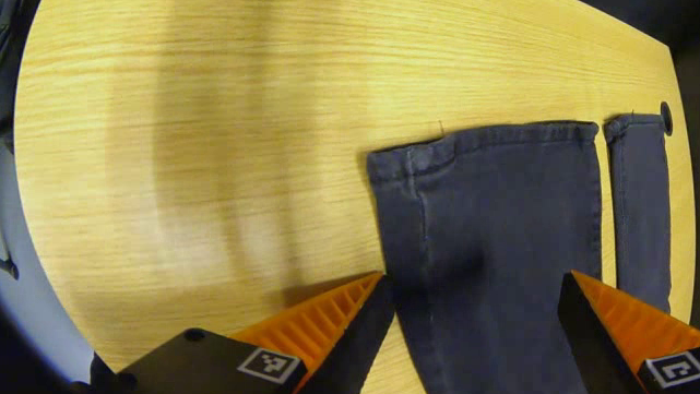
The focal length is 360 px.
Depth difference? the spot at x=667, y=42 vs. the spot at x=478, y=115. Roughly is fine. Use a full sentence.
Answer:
The range offset of the spot at x=667, y=42 beyond the spot at x=478, y=115 is 198 mm.
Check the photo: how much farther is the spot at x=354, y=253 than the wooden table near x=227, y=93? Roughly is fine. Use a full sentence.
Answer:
Along the optical axis, the spot at x=354, y=253 lies beyond the wooden table near x=227, y=93 by 25 mm.
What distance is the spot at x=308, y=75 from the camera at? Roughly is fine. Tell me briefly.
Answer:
The camera depth at the spot at x=308, y=75 is 146 mm.
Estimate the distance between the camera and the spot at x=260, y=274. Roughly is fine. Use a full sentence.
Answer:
Seen from the camera, the spot at x=260, y=274 lies at a depth of 141 mm.
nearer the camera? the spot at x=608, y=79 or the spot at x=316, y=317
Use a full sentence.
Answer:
Of the spot at x=608, y=79 and the spot at x=316, y=317, the lower depth value goes to the spot at x=316, y=317.
